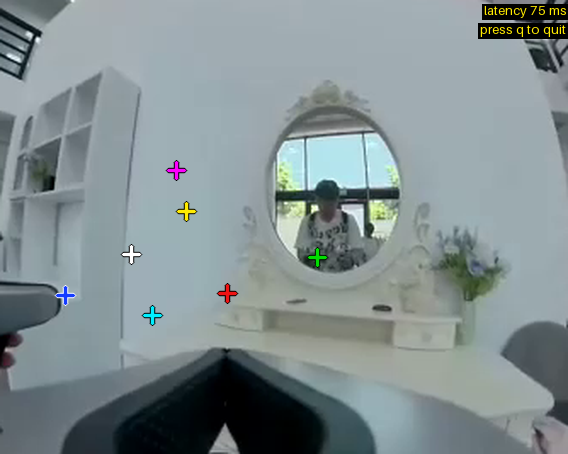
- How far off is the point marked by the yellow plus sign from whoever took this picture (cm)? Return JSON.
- {"answer_cm": 101.4}
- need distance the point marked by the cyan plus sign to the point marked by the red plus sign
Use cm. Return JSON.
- {"answer_cm": 41.1}
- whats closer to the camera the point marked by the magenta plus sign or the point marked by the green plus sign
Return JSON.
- {"answer": "point marked by the green plus sign"}
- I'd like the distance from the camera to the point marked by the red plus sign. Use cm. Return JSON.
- {"answer_cm": 93.8}
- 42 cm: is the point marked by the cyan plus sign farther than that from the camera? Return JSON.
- {"answer": true}
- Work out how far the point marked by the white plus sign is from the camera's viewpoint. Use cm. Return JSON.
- {"answer_cm": 109.0}
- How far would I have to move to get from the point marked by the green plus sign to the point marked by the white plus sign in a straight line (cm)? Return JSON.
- {"answer_cm": 86.0}
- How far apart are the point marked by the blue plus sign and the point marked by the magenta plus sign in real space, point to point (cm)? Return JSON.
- {"answer_cm": 75.7}
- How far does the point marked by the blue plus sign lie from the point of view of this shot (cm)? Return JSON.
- {"answer_cm": 85.5}
